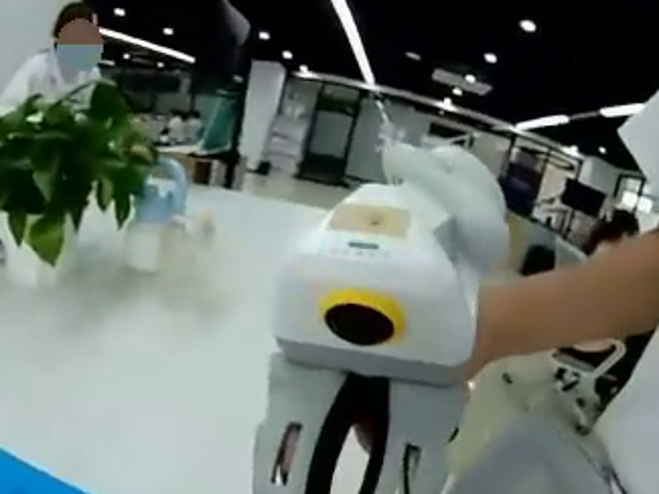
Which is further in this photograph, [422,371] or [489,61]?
[489,61]

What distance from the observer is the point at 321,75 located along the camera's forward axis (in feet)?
18.24

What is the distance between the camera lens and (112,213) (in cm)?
104.9

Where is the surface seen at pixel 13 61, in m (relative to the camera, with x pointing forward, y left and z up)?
(2.034, 1.982, 1.327)

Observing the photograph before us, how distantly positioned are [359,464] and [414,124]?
560.3 centimetres

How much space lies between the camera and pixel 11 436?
29.5 cm

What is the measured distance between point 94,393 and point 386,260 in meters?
0.41

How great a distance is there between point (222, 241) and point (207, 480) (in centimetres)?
73.2

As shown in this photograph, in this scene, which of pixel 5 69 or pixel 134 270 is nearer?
pixel 134 270

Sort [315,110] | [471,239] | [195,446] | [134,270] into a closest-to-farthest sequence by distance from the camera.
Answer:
1. [471,239]
2. [195,446]
3. [134,270]
4. [315,110]

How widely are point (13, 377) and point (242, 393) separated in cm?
27.8

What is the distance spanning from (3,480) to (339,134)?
19.032ft

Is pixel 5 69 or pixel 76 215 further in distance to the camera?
pixel 5 69

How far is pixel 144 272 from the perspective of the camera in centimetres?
73.4

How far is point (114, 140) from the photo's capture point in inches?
22.61

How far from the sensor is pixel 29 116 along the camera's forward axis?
506 millimetres

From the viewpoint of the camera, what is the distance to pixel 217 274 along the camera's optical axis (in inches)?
31.60

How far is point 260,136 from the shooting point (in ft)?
18.87

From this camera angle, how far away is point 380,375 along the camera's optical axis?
16.0 cm

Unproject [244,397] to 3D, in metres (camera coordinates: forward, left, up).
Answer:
(0.459, 0.097, -0.171)

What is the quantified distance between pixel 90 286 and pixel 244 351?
305mm

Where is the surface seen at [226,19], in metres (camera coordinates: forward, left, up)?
(1.694, 0.437, 1.046)

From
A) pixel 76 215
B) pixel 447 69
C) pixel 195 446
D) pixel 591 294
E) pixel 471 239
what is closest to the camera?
pixel 471 239
